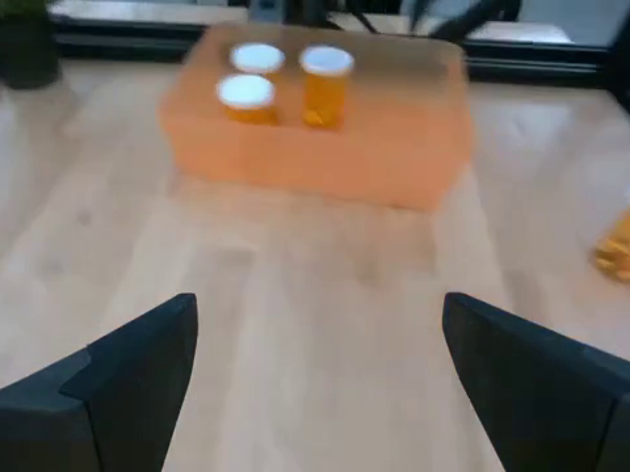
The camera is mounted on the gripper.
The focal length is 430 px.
Q: the point at (299, 366) vs the point at (604, 266), which is further away
(a) the point at (299, 366)
(b) the point at (604, 266)
A: (b) the point at (604, 266)
Q: Which is farther away in this picture, the point at (499, 357) or the point at (435, 248)?
(a) the point at (499, 357)
(b) the point at (435, 248)
A: (b) the point at (435, 248)
Q: Please report the distance between the lens and the point at (574, 210).
(a) 37.8 centimetres
(b) 23.6 centimetres
A: (a) 37.8 centimetres
Q: Range to the point at (355, 255)?
(a) 13.7 centimetres
(b) 21.3 centimetres
(c) 33.0 centimetres
A: (c) 33.0 centimetres
